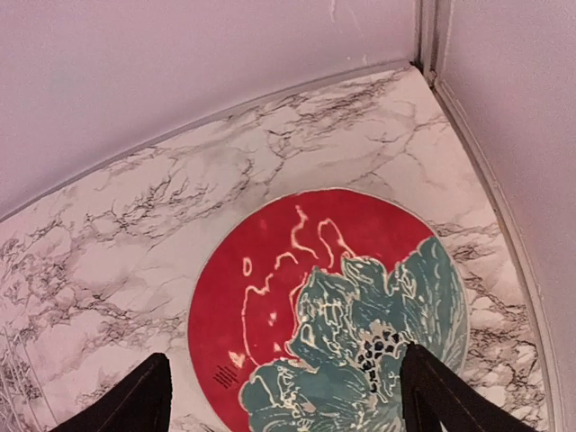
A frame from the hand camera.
What's the 3D distance pixel (374, 274) to pixel (285, 321), in centimetres? Reply in plain English. -> Estimated: 7.7 centimetres.
What's the z-distance of pixel (161, 347) from the camera, in centimetres? Reply in plain English. -> Its depth is about 27.1 centimetres.
what is distance of pixel (428, 391) to the camera
Report lengths in centimetres. Reply in plain English. -> About 6.9 centimetres from the camera.
Less than 50 centimetres from the camera: is that where pixel (285, 321) is? Write 1 for yes and 0 for no. -> 1
